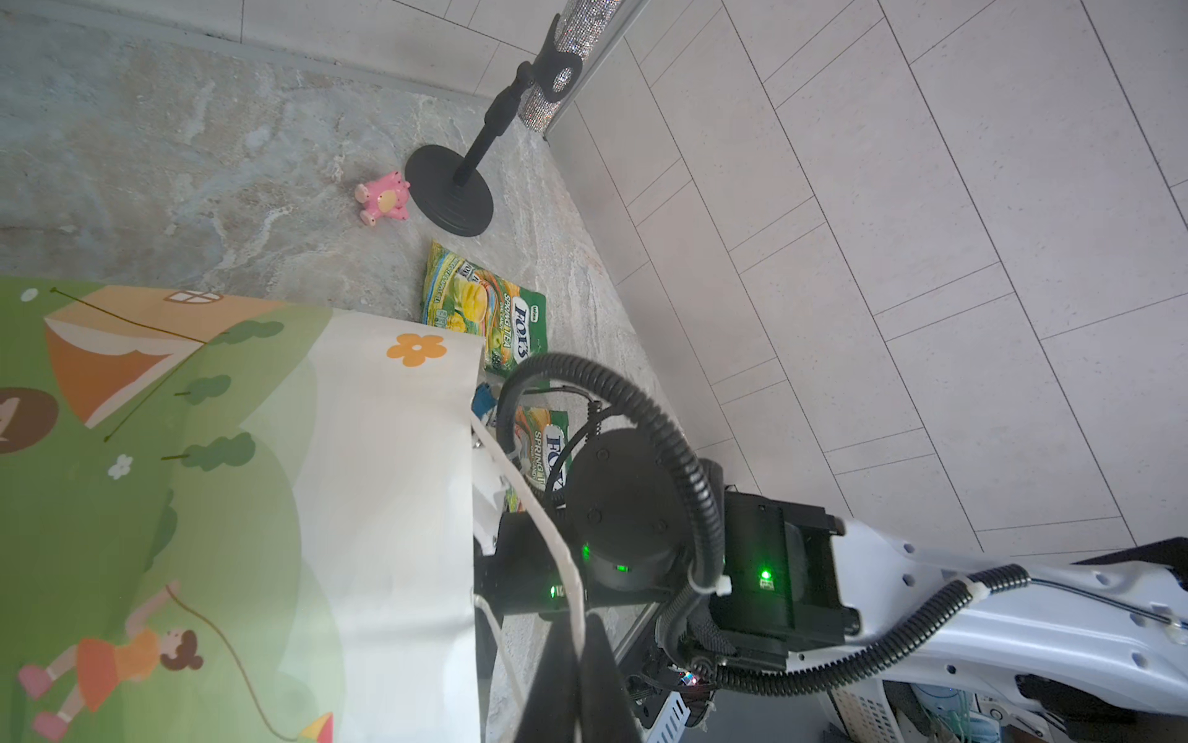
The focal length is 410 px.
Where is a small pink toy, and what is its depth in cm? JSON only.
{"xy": [381, 194], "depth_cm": 43.2}
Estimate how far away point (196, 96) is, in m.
0.373
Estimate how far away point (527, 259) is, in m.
0.594
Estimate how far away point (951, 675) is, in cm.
20.7
